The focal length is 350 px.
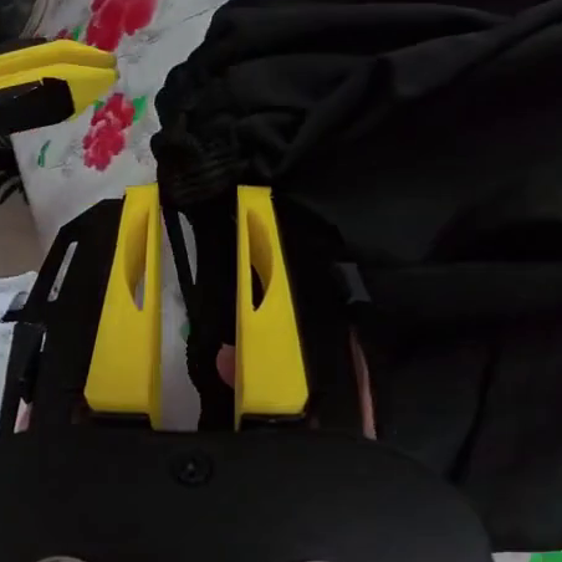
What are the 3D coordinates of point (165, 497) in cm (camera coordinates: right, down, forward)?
(-1.5, 3.4, 4.7)

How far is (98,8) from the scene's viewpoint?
306mm

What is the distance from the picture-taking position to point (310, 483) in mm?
53

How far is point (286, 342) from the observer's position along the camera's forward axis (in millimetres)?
77

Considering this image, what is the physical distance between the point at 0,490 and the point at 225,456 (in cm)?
3.6

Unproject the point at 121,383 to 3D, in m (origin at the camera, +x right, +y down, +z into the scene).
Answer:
(-0.030, 0.021, 0.063)

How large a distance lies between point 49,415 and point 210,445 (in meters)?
0.031

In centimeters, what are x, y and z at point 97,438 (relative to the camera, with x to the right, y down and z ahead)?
(-2.8, 2.7, 5.0)

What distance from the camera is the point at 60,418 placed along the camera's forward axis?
2.18 inches

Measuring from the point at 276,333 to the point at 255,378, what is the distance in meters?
0.012

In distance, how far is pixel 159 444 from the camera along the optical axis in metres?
0.052

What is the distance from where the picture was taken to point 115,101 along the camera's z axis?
0.276 metres

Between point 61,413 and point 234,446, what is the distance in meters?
0.033

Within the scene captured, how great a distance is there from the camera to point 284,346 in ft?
0.250

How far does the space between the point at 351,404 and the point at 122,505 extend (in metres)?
0.045

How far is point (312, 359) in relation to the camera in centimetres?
7.6

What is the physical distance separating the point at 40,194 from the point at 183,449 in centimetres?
41.0

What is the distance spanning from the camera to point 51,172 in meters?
0.328
